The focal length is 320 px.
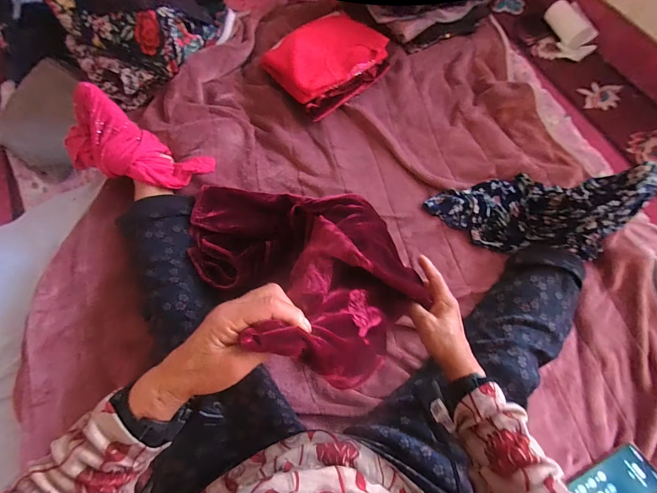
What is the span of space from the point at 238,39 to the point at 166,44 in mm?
221

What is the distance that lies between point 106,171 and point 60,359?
36.8 centimetres

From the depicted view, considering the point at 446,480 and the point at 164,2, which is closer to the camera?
the point at 446,480

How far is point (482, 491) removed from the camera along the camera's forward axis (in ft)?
1.11

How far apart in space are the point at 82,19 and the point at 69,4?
0.099 feet

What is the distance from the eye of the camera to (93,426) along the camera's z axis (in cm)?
26.9

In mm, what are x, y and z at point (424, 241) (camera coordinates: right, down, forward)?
(216, -10, 721)

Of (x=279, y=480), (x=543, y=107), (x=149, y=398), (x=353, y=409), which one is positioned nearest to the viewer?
(x=149, y=398)

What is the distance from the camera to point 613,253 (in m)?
0.68

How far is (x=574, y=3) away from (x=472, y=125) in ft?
1.92

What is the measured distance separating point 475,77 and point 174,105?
0.77 metres

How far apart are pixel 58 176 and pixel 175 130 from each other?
0.30 metres

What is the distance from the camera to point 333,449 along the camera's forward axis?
1.227 ft

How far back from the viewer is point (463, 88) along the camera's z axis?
2.833 ft

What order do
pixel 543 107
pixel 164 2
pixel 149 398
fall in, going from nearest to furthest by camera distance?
pixel 149 398 < pixel 164 2 < pixel 543 107

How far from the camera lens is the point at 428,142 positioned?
817 mm

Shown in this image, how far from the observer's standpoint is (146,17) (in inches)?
27.33

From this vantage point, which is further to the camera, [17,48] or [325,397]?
[17,48]

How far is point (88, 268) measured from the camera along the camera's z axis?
62.8cm

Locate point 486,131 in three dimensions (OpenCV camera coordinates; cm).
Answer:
(39.6, -28.6, 81.8)

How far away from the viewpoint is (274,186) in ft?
2.48

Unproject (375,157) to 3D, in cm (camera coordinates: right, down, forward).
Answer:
(11.5, -21.7, 79.6)
